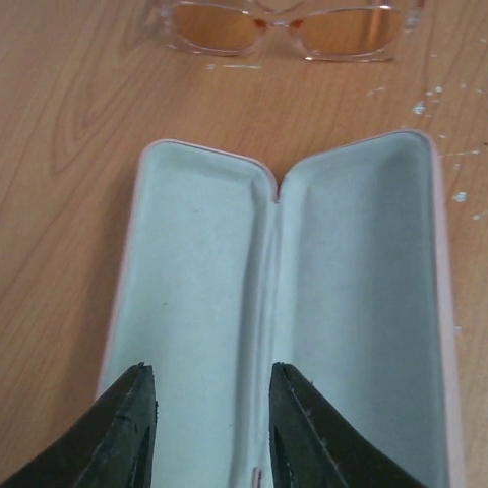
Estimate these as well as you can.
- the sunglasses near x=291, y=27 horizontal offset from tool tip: Right by 0.04 metres
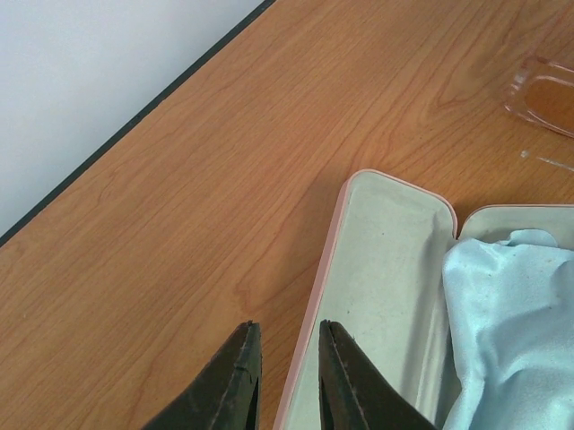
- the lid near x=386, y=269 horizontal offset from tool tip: Right by 0.05 metres
